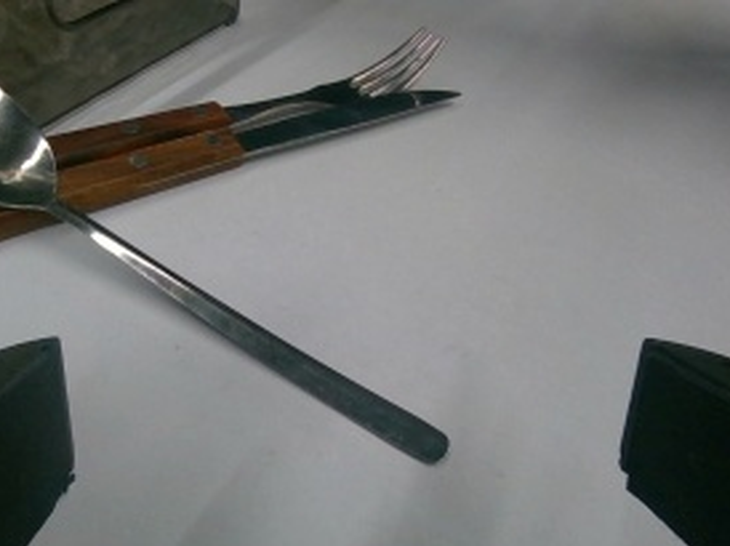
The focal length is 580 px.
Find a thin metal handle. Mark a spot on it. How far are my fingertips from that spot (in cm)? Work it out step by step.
Where the fingertips would meet: pixel (342, 357), depth ≈ 11.4 cm
Thin metal handle: pixel (400, 430), depth ≈ 14.7 cm
Forward = object depth - fingertip depth = 14.7 - 11.4 = 3.3 cm
Right of the fingertips ≈ 1.8 cm
Down from the fingertips ≈ 2.1 cm
Straight-line distance = sqrt(forward^2 + right^2 + down^2) = sqrt(3.3^2 + 1.8^2 + 2.1^2) = 4.3 cm
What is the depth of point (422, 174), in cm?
22.0
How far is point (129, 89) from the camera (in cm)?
23.5
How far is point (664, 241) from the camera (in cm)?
20.9
